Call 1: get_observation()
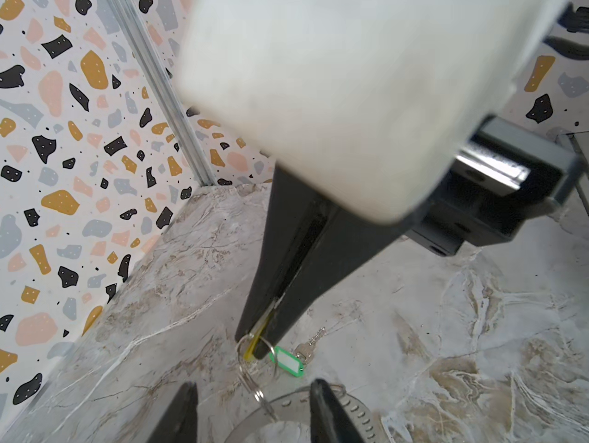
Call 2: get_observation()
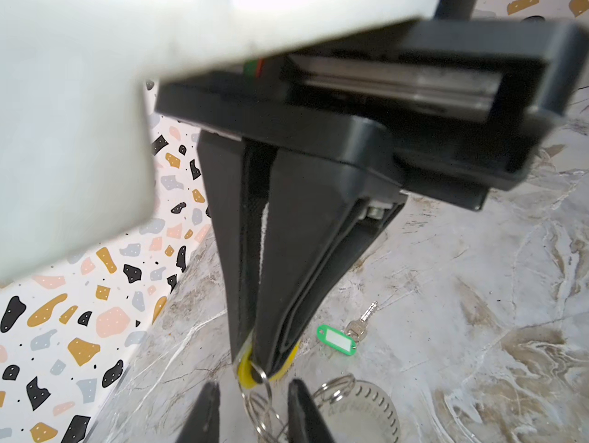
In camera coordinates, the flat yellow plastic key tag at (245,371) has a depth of 10.5 centimetres.
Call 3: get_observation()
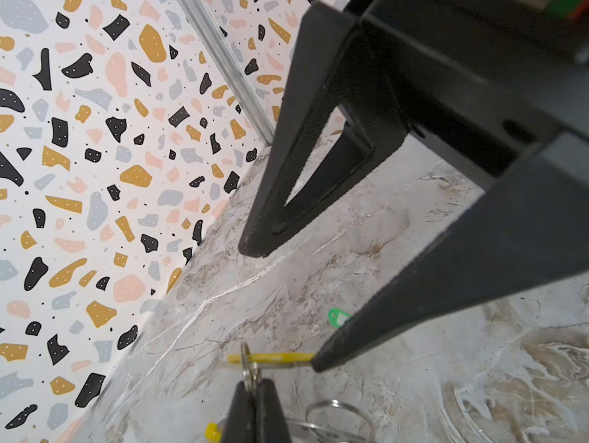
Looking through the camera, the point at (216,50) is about 70.3 centimetres away.
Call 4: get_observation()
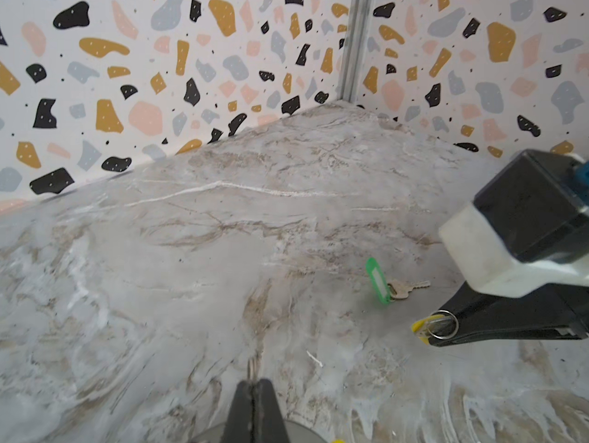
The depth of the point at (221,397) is 25.2 centimetres.
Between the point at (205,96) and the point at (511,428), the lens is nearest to the point at (511,428).
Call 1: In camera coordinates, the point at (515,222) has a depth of 10.8 centimetres.
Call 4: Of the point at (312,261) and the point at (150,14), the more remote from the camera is the point at (150,14).
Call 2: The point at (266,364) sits 10.3 centimetres from the camera.
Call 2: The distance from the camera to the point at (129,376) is 51.4 centimetres.
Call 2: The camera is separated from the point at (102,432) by 46.3 centimetres.
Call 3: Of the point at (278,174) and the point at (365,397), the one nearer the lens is the point at (278,174).
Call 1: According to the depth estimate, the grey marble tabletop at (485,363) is 34.8 centimetres from the camera.
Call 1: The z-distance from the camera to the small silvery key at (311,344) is 40.3 centimetres.
